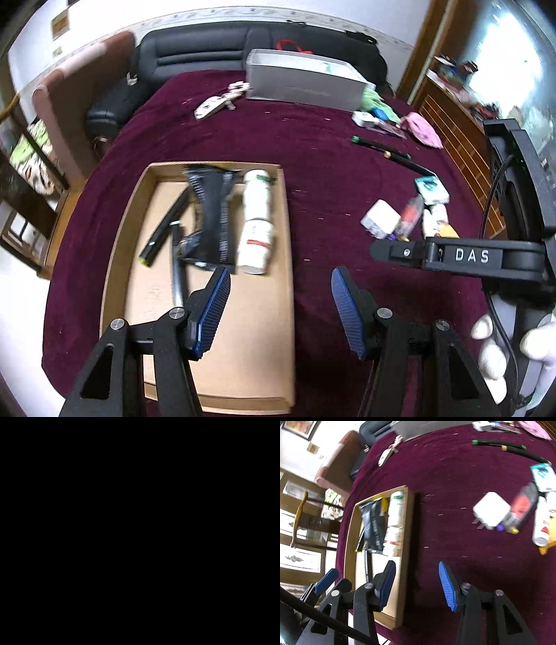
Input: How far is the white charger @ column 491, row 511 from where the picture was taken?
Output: Close to 6.5 inches.
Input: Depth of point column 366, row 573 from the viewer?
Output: Approximately 11.2 inches.
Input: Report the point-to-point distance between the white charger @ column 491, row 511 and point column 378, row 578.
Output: ~7.5 inches
